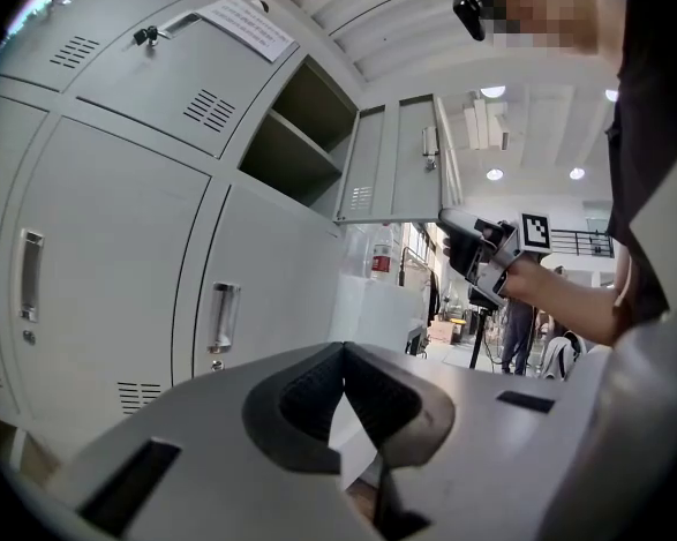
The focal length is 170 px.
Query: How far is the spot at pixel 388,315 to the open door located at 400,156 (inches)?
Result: 19.3in
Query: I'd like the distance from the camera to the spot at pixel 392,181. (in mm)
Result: 394mm
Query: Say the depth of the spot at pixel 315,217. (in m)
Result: 0.362m
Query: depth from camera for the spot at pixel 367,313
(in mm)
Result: 453mm
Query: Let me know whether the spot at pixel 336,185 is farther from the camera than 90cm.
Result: Nope
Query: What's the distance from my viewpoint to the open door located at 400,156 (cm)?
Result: 40.1cm
